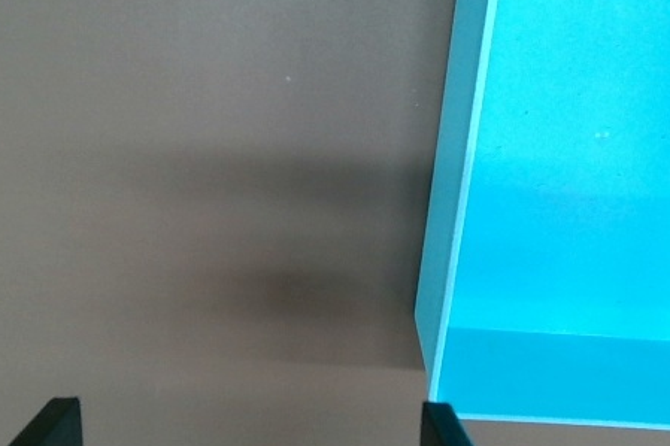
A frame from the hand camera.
right shift needed to reach the cyan bin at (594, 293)? Reply YES or NO.
YES
How deep is the cyan bin relative to the fingertips, in the gripper's pointing direction (inches)?
10.0 inches
